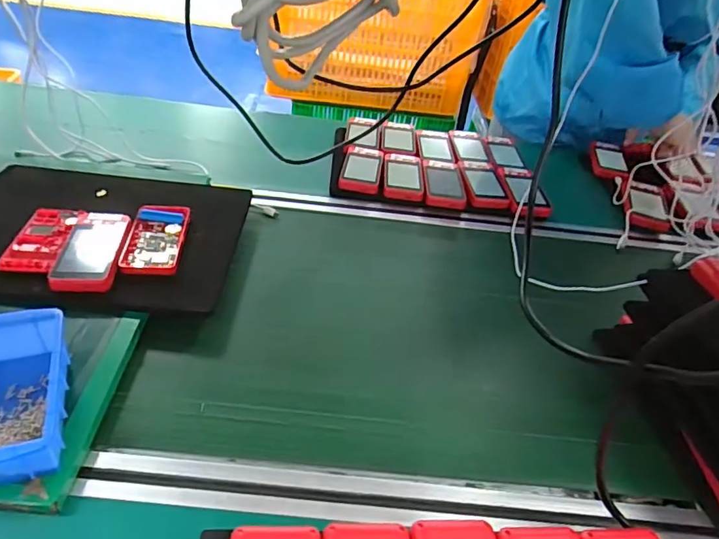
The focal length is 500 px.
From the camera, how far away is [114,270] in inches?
21.96

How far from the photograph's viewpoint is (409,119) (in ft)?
6.58

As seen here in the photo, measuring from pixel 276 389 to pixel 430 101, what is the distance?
5.276ft

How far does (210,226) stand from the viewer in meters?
0.66

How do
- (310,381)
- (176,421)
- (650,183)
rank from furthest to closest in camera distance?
1. (650,183)
2. (310,381)
3. (176,421)

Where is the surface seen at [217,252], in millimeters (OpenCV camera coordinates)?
(-179, -21, 625)

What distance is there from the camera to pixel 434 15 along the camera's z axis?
5.389 feet

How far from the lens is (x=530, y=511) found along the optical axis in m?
0.44

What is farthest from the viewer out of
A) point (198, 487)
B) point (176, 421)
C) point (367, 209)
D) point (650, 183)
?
point (650, 183)

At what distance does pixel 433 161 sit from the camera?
2.942ft

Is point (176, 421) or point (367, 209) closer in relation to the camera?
point (176, 421)

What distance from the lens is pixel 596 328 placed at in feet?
2.11

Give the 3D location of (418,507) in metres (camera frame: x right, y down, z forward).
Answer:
(0.050, 0.206, 0.436)

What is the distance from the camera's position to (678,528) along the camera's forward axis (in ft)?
1.48

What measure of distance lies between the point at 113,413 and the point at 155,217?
0.26 m

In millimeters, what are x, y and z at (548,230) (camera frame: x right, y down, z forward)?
(331, -68, 907)

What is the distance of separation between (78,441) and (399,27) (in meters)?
1.60

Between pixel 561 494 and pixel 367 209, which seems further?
pixel 367 209

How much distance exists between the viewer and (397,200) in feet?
2.70

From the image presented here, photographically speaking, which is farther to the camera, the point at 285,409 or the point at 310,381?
the point at 310,381

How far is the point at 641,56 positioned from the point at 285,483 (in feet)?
2.54

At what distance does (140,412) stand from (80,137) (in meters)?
0.56

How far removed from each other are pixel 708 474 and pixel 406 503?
28.4 centimetres
